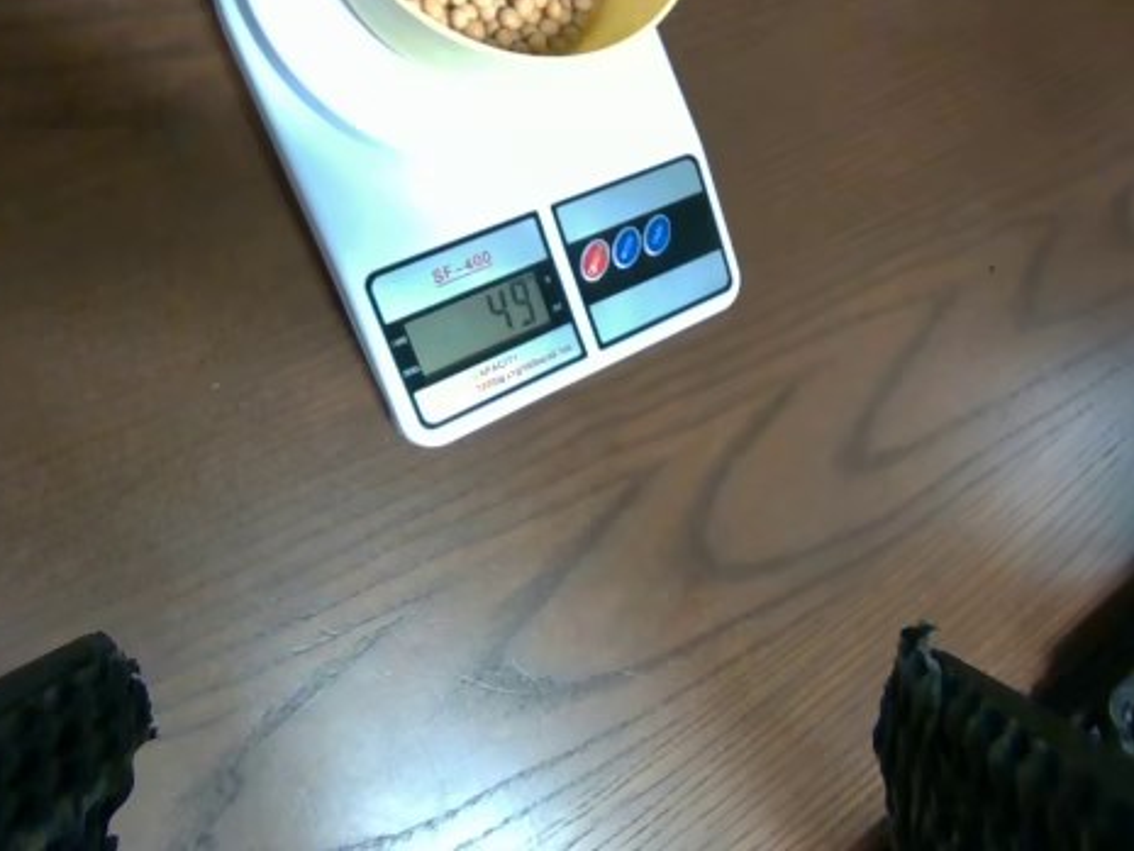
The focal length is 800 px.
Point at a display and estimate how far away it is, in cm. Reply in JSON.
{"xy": [498, 313], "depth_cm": 27.5}
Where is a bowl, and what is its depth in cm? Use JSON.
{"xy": [406, 32], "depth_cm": 21.8}
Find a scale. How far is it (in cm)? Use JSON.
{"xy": [508, 201], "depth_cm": 27.4}
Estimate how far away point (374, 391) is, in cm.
27.5
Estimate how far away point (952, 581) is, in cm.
37.7
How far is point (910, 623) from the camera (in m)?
0.365
